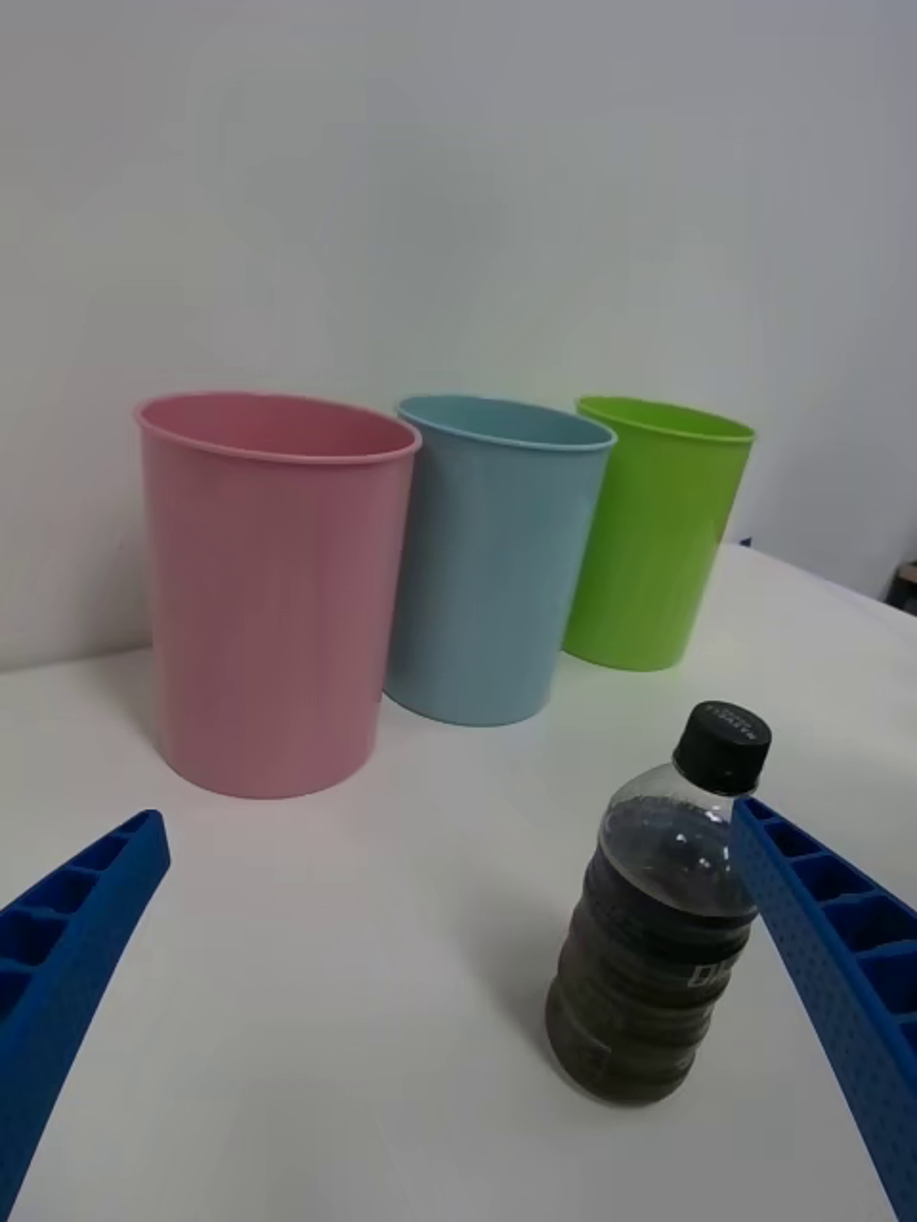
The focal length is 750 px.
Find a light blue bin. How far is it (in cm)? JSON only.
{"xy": [493, 562], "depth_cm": 52.2}
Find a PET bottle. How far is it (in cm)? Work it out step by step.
Position in the image: (660, 936)
Edges: (585, 877), (749, 927)
Span in the image = √((749 − 585)² + (927 − 877)²) = 171 px
True span ≈ 6.5 cm
Distance = focal length × true span / span in the image = 750 × 6.5 / 171 = 28.5 cm
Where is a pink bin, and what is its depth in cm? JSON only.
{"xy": [270, 594], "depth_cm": 41.3}
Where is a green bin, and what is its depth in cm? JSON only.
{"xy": [660, 533], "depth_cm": 64.0}
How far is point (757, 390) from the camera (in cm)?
94.9
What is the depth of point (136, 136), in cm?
46.2
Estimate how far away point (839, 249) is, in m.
0.921
